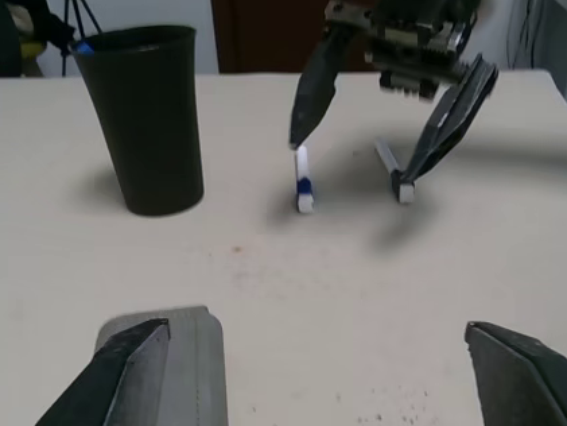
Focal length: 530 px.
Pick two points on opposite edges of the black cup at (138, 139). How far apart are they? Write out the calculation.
Physical size ≈ 13.0 cm
Endpoints: (133, 28), (143, 214)
Size in the image = √((143 − 133)² + (214 − 28)²) = 186 px
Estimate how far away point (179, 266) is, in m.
0.33
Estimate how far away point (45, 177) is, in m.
0.46
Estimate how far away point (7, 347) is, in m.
0.28
